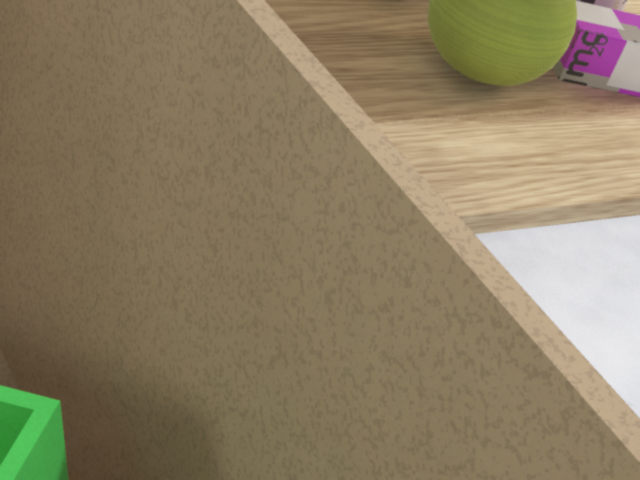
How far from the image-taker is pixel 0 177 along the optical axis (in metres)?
0.361

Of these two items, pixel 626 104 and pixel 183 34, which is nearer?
pixel 183 34

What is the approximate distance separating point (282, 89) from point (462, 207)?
290mm

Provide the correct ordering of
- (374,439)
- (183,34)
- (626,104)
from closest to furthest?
(374,439) < (183,34) < (626,104)

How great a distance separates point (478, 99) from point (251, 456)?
367mm

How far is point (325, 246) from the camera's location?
21.8 cm

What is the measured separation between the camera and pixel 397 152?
20.6cm

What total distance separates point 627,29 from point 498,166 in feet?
0.465

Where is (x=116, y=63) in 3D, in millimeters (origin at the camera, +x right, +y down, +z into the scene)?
(-47, -41, 284)

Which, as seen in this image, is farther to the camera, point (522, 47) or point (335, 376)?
point (522, 47)

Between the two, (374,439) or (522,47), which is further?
(522,47)

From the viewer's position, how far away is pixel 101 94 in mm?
293

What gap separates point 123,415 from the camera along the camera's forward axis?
0.995ft

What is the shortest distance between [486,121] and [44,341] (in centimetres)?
28.8

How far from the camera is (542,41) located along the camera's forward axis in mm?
566

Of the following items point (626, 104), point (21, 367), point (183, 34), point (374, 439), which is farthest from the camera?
point (626, 104)

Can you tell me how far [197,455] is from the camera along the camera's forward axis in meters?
0.271

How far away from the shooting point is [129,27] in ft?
0.906

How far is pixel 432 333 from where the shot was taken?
0.640 ft

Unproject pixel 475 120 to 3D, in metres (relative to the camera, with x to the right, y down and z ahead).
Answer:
(0.073, -0.056, 0.570)

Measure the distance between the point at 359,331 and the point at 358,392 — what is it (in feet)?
0.037

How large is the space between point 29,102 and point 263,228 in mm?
125

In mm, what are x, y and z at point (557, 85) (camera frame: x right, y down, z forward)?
(122, -79, 625)
